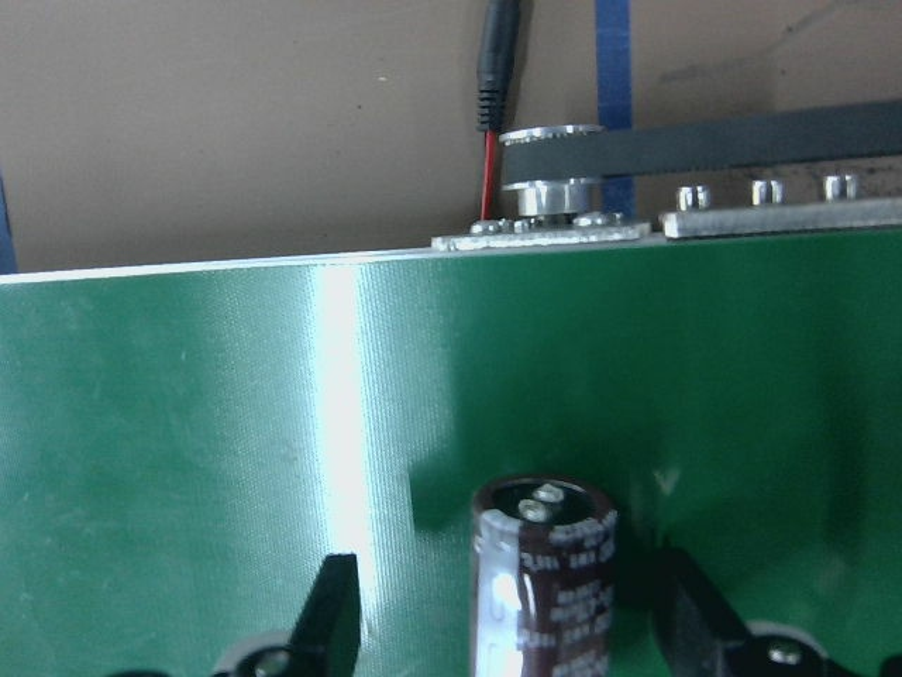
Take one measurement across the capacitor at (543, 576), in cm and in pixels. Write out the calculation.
Real size ≈ 3.0 cm
Opposite edges: (473, 575), (612, 577)
Size in the image = √((612 − 473)² + (577 − 575)²) = 139 px
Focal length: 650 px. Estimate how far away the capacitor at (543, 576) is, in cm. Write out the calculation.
Distance = focal length × real size ÷ size in the image = 650 × 3.0 ÷ 139 = 14.0 cm
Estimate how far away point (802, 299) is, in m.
0.14
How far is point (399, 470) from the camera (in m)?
0.17
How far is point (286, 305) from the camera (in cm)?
16.7
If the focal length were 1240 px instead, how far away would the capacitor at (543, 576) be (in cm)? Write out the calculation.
Distance = focal length × real size ÷ size in the image = 1240 × 3.0 ÷ 139 = 26.8 cm
